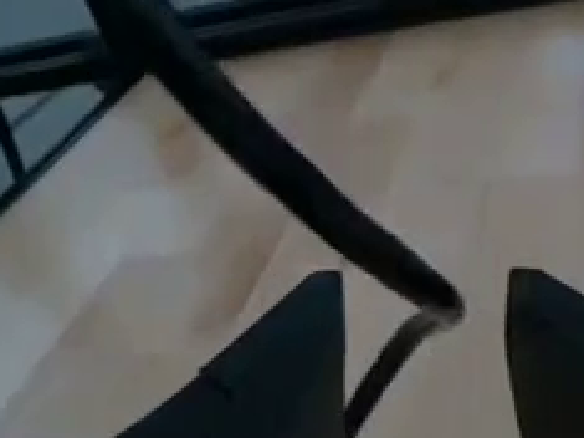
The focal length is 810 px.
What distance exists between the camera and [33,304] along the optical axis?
38.8 cm

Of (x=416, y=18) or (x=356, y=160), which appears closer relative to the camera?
(x=356, y=160)

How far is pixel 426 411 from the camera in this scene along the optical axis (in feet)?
0.831

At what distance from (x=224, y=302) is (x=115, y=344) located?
0.156 ft

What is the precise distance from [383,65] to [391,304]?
0.219 m

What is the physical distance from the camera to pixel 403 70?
0.465m

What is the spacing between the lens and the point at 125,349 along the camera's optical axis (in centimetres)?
33.4

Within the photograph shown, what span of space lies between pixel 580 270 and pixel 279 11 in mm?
368

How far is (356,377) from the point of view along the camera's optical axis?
27.6cm

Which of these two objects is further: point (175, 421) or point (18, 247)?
point (18, 247)

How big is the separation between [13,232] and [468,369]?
0.292m

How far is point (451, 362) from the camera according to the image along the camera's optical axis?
0.877ft

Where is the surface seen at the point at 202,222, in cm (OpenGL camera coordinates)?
(-4.3, -0.1, -39.9)

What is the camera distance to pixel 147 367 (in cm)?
32.1

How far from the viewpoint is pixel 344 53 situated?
520 mm

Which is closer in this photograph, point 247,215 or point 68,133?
point 247,215

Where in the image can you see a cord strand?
[200,98]

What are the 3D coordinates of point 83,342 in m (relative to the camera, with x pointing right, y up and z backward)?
(-0.086, -0.051, -0.348)
